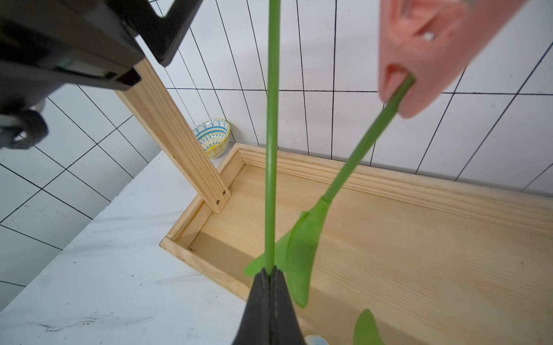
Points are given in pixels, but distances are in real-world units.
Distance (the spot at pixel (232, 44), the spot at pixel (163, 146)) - 230 millimeters
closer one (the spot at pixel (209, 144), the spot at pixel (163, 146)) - the spot at pixel (163, 146)
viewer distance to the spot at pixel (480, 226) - 267 millimeters
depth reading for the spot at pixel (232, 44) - 364 millimeters
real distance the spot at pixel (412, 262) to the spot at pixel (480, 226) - 110 millimeters
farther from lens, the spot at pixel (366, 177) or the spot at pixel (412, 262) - the spot at pixel (366, 177)
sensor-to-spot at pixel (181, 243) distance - 336 millimeters
